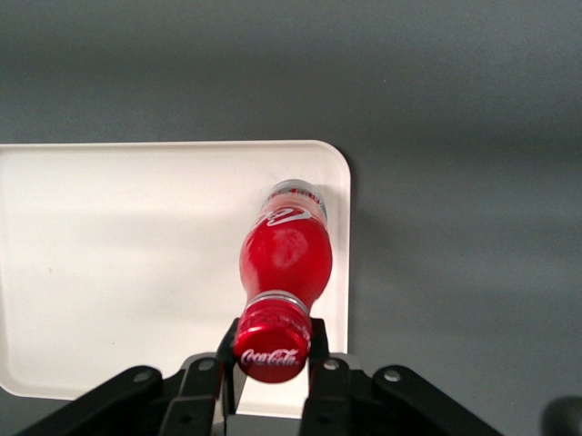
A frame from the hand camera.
Prompt: If I'm looking through this camera, how far away is the tray at x=118, y=263 (centimeters)? Digits only.
Response: 34.8

Prompt: I want the one farther from the camera, the spot at pixel x=323, y=132 or the bottle at x=285, y=263.
Response: spot at pixel x=323, y=132

Prompt: Give the range difference of the spot at pixel x=33, y=258 relative to the spot at pixel x=418, y=22. Answer in centimeters. Digits only.
Response: 6.0

Prompt: What is the Euclidean distance between the bottle at x=285, y=263 and the tray at x=118, y=263 (centimeters)? Digits only.
Response: 26.2

Prompt: How far away from the viewer does the spot at pixel x=452, y=258 sit (centimeters)? Digits only.
Response: 31.6

Prompt: How far does the spot at pixel x=27, y=186 lie from the point of view of this shot (centimeters)? Digits only.
Response: 34.9

Prompt: How far does the camera sit from the spot at pixel x=376, y=242 (centimeters)? Digits only.
Response: 32.1

